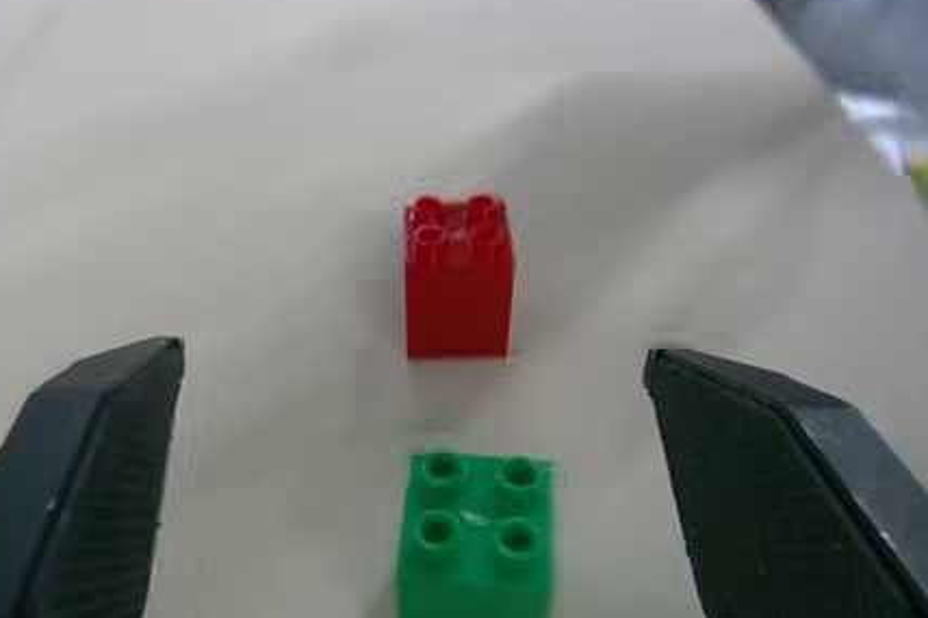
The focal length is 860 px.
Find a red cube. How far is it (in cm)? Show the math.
Pixel: (458, 248)
Endpoints: (458, 202), (458, 356)
Size in pixels = 356 - 202 = 154 px
True size ≈ 4.7 cm
Distance = focal length · true size / size in pixels = 860 · 4.7 / 154 = 26.2 cm
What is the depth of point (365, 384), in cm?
25.8
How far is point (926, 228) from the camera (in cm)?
29.1
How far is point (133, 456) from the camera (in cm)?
7.9
